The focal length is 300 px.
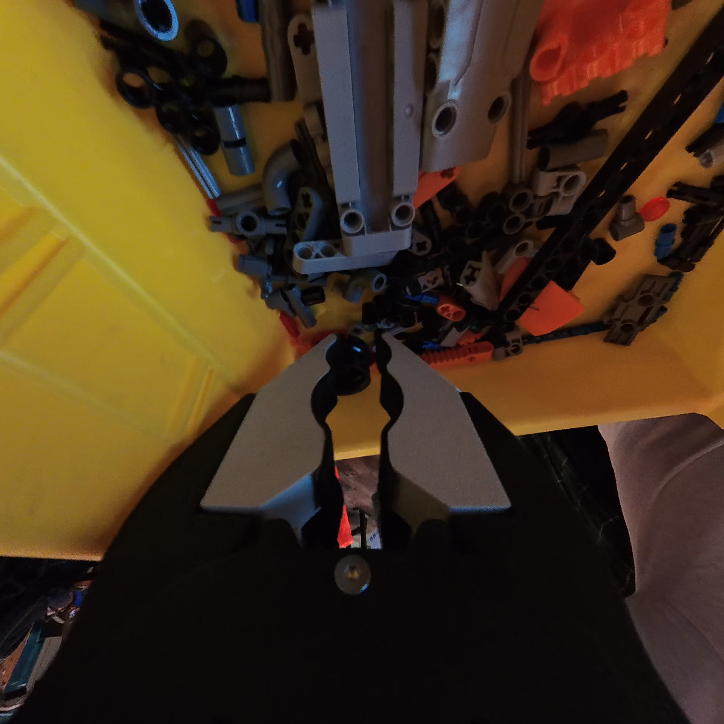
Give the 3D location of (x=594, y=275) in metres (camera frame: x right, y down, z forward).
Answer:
(0.106, -0.039, 0.138)

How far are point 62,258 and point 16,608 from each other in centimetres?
314.1

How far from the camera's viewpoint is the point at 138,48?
0.228 ft

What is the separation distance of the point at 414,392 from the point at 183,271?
77mm

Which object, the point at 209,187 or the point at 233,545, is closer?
the point at 233,545

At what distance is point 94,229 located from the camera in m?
0.064

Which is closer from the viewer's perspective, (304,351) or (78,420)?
(78,420)

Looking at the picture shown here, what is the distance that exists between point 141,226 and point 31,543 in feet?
0.225

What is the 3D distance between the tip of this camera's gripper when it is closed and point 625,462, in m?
0.429

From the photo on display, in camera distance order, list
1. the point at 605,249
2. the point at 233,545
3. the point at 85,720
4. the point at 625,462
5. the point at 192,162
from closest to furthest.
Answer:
1. the point at 85,720
2. the point at 233,545
3. the point at 192,162
4. the point at 605,249
5. the point at 625,462

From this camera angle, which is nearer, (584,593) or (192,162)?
(584,593)

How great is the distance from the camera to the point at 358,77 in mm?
73

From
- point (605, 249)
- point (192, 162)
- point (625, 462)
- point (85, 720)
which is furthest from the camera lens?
point (625, 462)

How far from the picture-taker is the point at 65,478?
0.056 metres

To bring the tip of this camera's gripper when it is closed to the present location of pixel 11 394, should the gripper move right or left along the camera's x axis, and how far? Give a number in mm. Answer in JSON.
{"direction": "left", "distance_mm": 57}

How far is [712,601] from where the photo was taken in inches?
9.54

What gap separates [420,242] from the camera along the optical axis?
0.115 metres

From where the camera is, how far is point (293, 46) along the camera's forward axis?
0.069 m

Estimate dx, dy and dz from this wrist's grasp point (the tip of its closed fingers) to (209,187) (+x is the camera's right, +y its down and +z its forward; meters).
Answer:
(-0.047, -0.040, -0.057)

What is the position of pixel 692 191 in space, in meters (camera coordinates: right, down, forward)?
(0.113, -0.058, 0.104)

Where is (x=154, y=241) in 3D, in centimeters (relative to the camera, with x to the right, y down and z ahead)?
(-5.4, -3.1, 7.9)

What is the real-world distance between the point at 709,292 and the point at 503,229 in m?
0.101

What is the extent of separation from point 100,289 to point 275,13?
71 millimetres

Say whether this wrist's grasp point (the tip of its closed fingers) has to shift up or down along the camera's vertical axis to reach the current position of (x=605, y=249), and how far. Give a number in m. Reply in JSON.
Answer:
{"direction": "up", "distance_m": 0.030}

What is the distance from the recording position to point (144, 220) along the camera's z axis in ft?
0.252

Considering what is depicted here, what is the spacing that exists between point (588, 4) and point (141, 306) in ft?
0.410

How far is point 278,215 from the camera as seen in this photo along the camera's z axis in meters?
0.102
